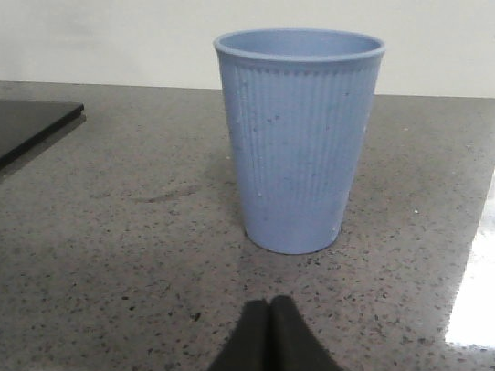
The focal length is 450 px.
[request] what in-plane offset gets the end effector aligned with the pale blue ribbed cup in the wrist cam view
[reply] 0.5in right; 1.2in up
[request] What advance is still needed to bring the fingertips level with the pale blue ribbed cup?
[reply] approx. 4.1in
